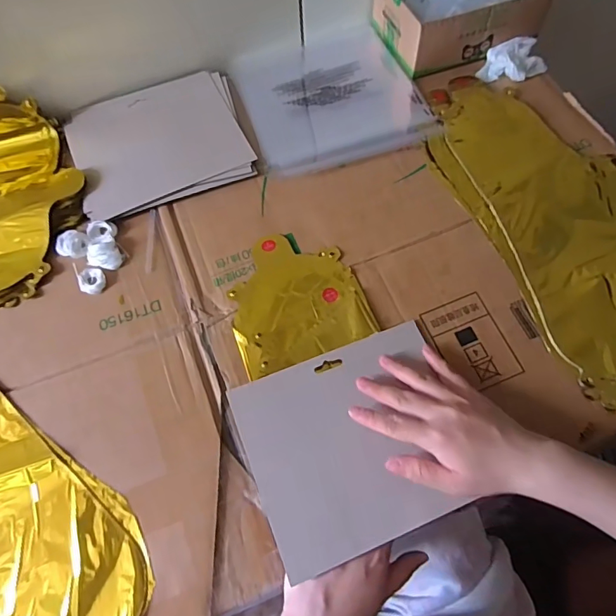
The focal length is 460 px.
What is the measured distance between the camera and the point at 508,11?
1.806 ft

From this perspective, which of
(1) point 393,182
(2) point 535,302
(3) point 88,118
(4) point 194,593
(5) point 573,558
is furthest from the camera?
(5) point 573,558

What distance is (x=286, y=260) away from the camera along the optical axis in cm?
48.1

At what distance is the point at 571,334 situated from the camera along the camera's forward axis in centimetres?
44.0

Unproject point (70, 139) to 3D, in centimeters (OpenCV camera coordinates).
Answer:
(-29.4, -20.9, 56.3)

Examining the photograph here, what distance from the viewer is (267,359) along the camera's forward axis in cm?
43.9

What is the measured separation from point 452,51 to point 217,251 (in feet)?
1.281

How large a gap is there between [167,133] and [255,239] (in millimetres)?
190

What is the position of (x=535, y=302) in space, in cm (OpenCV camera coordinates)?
(22.7, -0.5, 45.6)

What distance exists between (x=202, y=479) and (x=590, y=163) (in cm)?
53.5

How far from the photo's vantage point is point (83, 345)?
1.493 ft

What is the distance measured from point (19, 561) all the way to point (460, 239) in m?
0.507

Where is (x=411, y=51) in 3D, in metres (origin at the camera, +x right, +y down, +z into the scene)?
(0.128, -0.317, 0.563)

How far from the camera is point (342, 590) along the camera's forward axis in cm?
34.8

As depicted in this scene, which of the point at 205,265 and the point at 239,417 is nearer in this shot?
the point at 239,417

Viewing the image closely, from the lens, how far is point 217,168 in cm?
53.1

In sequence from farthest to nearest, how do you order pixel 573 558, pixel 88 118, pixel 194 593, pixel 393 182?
pixel 573 558 > pixel 88 118 > pixel 393 182 > pixel 194 593

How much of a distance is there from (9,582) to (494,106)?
2.262 ft

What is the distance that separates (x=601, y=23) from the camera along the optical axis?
1.141 metres

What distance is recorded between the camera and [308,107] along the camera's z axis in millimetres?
577

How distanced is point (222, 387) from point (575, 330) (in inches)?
13.57

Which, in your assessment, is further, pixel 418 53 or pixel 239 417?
pixel 418 53

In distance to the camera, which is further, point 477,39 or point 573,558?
point 573,558
